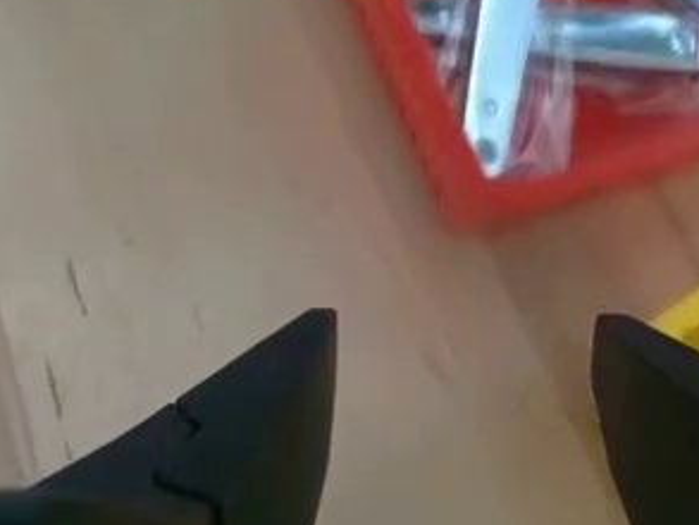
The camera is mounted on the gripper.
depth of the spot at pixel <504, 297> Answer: 184 mm
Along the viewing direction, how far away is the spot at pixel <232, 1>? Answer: 202 mm
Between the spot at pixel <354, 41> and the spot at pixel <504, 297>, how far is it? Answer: 78 mm
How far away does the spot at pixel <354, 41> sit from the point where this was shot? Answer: 202 mm
